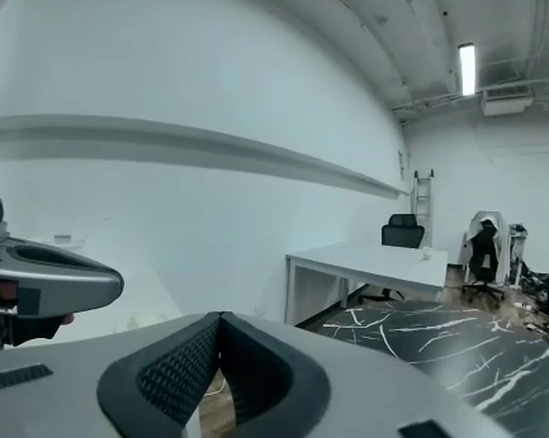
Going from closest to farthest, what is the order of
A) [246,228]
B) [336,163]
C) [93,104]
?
[93,104], [246,228], [336,163]

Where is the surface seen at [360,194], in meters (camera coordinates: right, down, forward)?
(1.086, -0.301, 2.403)

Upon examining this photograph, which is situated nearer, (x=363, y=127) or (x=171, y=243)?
(x=171, y=243)

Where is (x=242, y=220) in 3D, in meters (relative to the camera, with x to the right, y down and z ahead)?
(-0.195, 0.013, 1.180)

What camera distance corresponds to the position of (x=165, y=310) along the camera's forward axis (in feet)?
1.657

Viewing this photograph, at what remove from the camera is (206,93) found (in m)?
0.825

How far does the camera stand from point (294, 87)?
1318 mm

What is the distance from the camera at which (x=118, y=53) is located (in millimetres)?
509

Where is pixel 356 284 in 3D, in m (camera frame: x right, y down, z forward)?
(1.077, 0.822, 2.417)

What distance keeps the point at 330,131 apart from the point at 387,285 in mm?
1284

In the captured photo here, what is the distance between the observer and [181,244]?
910 millimetres

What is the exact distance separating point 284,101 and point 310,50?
91.7cm

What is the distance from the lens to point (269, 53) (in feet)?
3.790

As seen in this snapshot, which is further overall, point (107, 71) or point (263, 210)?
point (263, 210)

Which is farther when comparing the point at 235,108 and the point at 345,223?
the point at 345,223

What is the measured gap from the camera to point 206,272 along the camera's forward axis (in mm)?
1013

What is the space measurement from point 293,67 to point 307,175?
0.892 metres

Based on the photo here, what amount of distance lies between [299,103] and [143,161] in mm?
1182

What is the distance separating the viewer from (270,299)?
4.517 ft

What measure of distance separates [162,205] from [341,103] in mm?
1973

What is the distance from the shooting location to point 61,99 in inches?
14.68

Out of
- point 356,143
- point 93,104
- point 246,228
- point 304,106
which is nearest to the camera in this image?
point 93,104

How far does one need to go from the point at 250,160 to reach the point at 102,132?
0.868m
